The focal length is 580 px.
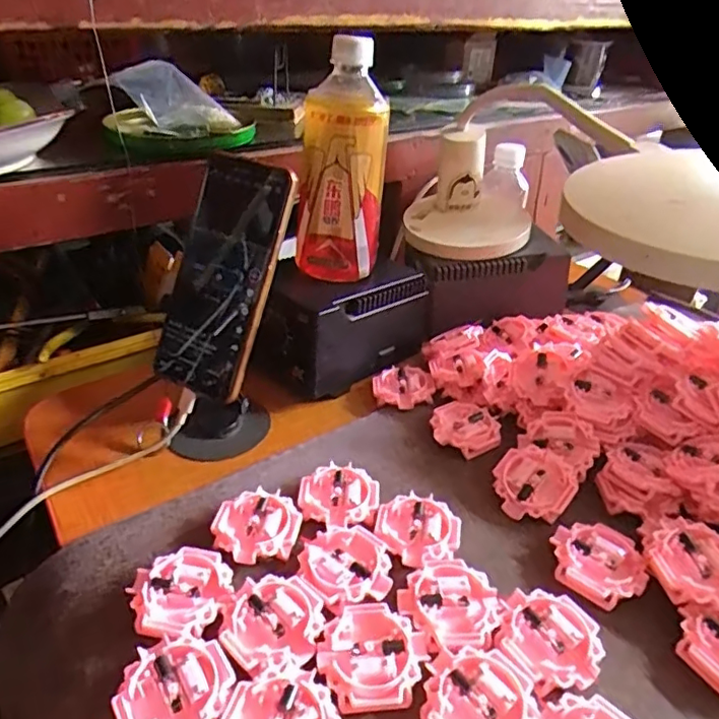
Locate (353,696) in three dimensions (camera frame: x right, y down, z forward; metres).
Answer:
(-0.003, 0.163, 0.282)

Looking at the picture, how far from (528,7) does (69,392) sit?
0.64 meters

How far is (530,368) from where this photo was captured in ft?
1.57

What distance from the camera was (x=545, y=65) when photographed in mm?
827

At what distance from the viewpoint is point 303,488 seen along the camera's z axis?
393mm

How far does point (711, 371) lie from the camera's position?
427 millimetres

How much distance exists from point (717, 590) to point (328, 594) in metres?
0.22

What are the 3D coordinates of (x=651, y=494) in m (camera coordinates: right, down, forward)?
(0.197, 0.091, 0.392)

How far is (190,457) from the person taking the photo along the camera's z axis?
0.45 metres

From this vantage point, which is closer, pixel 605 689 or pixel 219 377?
pixel 605 689

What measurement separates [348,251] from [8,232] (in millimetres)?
256

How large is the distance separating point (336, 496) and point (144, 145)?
0.34m

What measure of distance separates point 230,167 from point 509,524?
1.029 ft

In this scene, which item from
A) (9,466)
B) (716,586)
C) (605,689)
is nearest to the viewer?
(605,689)

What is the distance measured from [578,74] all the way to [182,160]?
0.69 meters

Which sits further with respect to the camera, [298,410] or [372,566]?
[298,410]

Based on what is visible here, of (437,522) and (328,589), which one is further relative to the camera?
(437,522)

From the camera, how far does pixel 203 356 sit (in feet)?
1.38

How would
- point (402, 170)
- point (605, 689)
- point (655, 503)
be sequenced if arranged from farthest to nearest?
point (402, 170) > point (655, 503) > point (605, 689)

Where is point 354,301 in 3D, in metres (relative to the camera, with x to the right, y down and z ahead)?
(-0.004, -0.049, 0.486)

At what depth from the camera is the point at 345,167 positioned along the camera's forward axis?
460 mm

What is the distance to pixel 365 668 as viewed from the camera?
0.29 meters

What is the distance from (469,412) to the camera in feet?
1.55
